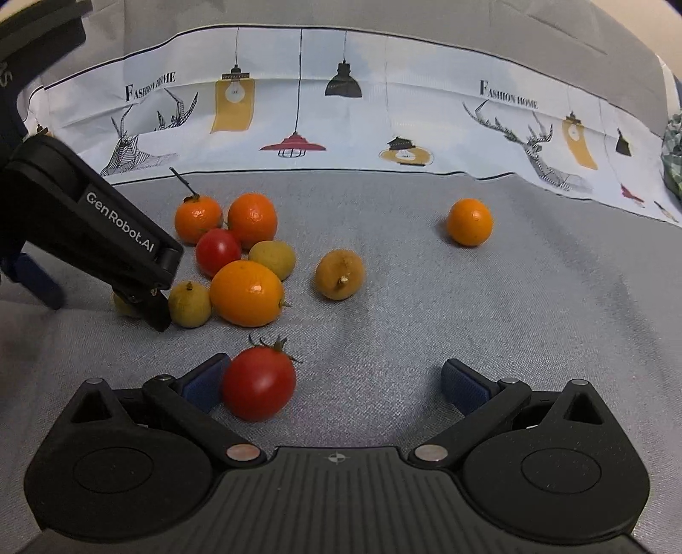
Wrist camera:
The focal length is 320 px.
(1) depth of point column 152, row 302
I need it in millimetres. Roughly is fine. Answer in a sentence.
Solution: Point column 152, row 302 appears at a camera distance of 139 mm.
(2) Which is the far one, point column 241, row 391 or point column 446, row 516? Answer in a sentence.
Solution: Looking at point column 241, row 391 and point column 446, row 516, the one further back is point column 241, row 391.
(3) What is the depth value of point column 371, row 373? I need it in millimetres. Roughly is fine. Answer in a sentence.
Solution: Point column 371, row 373 has a depth from the camera of 145 mm.
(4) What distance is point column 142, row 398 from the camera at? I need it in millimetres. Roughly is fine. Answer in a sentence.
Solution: Relative to the camera, point column 142, row 398 sits at a depth of 78 mm.
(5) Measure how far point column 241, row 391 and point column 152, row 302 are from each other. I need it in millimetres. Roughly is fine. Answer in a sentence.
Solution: Measured point to point, point column 241, row 391 and point column 152, row 302 are 67 mm apart.
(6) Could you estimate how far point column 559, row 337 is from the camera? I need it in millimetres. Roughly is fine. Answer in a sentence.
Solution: Point column 559, row 337 lies at roughly 163 mm from the camera.
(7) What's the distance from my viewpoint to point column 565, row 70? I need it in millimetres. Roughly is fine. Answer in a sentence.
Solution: In camera coordinates, point column 565, row 70 has a depth of 404 mm.
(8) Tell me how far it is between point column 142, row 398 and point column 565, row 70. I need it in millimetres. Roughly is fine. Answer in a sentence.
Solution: Between point column 142, row 398 and point column 565, row 70, the distance is 765 mm.
